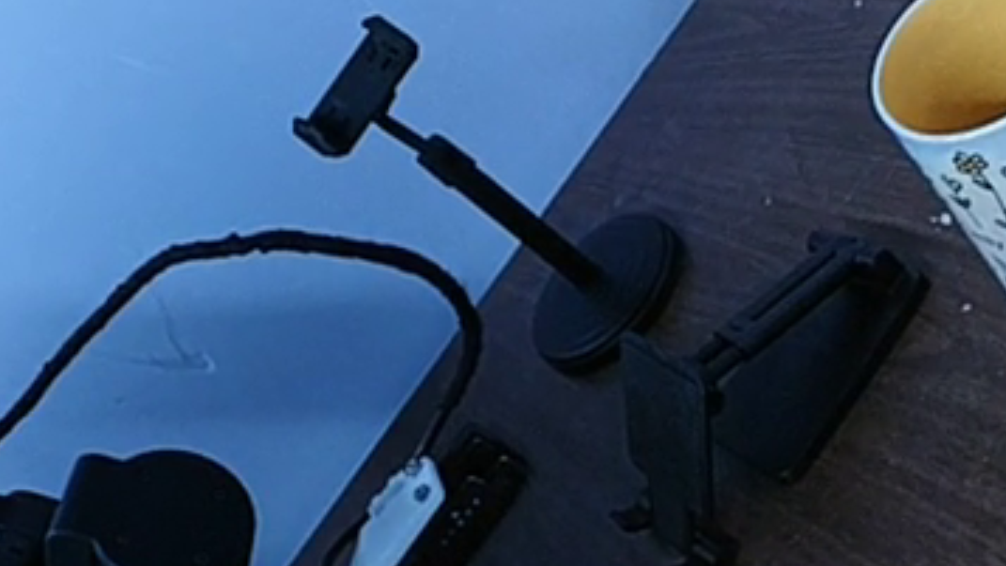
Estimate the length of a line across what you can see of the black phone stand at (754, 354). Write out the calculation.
Actual size: about 17.0 cm
Edge pixels: (620, 523), (848, 237)
Apparent size = sqrt((848 - 620)^2 + (523 - 237)^2) = 366 px
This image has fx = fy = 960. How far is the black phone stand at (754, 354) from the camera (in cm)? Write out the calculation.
Depth = focal length * actual size / apparent size = 960 * 17.0 / 366 = 44.6 cm
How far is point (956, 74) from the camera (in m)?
0.302
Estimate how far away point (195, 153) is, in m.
0.684
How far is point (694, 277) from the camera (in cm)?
52.8
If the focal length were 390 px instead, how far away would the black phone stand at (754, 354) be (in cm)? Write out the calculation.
Depth = focal length * actual size / apparent size = 390 * 17.0 / 366 = 18.1 cm
